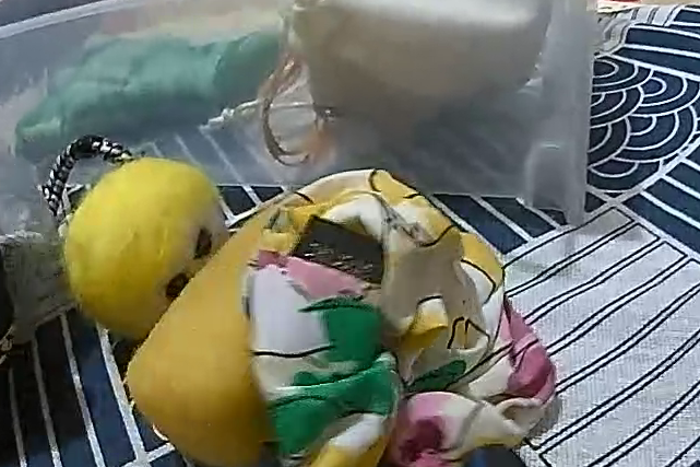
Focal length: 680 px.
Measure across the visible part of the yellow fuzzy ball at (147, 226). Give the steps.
Actual span: about 4.4 cm
Opposite edges: (82, 308), (195, 167)
Span in the image = sqrt((195 - 82)^2 + (308 - 167)^2) = 181 px
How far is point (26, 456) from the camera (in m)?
0.16
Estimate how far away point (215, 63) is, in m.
0.19
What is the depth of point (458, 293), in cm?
12.3
